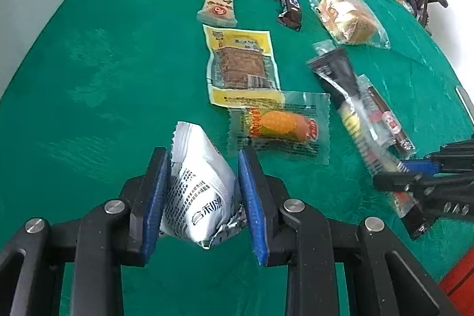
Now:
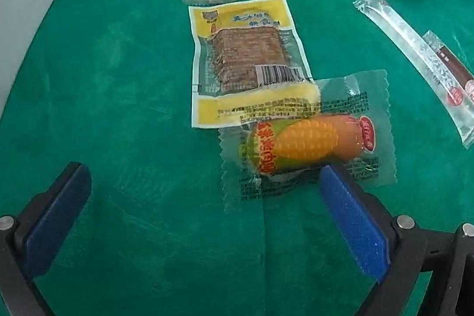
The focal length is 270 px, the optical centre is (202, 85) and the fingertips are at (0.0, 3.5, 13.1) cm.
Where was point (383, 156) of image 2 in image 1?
[322, 145]
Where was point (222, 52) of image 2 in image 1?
[227, 62]
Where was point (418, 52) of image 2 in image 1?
[352, 86]
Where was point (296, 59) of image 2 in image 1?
[272, 76]
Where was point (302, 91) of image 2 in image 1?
[275, 96]
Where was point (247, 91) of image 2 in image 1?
[241, 89]
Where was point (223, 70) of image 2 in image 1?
[227, 73]
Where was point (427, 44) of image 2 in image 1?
[360, 82]
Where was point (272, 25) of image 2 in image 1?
[259, 50]
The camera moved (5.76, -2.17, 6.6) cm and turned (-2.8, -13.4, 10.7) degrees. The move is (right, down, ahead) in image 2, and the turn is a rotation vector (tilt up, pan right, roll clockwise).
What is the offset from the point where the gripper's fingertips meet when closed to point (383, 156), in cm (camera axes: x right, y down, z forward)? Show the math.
Same point in image 1: (322, 145)
Lens distortion: too large to triangulate
Depth ≈ 11.8 cm
Right of the camera ≈ 9.8 cm
Down from the camera ≈ 3.8 cm
From the fingertips = (right, down, depth) − fingertips = (9.8, 3.8, 11.8) − (0.0, 3.5, 13.1) = (9.8, 0.3, -1.3) cm
Between the fingers? no
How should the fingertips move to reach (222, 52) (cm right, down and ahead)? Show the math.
Same point in image 1: (227, 62)
Lens distortion: small
Corrected for the turn = (227, 62) rotated by (2.8, 13.4, -10.7) degrees = (287, 37)
Parallax in x = 287 − 222 = 65 px
Pixels from centre = 287 − 202 = 85 px
Depth = (focal length × move right − pixels from centre × move ahead) ÷ parallax = (270 × 5.76 − 85 × 6.6) ÷ 65 = (1555.2 − 561) ÷ 65 = 994.2 ÷ 65 = 15.3 cm
Right of the camera = (x − centre x) × depth ÷ focal length = (222 − 202) × 15.3 ÷ 270 = 1.1 cm
Down from the camera = (y − centre y) × depth ÷ focal length = (52 − 85) × 15.3 ÷ 270 = -1.9 cm
From the fingertips = (right, down, depth) − fingertips = (1.1, -1.9, 15.3) − (0.0, 3.5, 13.1) = (1.1, -5.4, 2.2) cm
Between the fingers? no
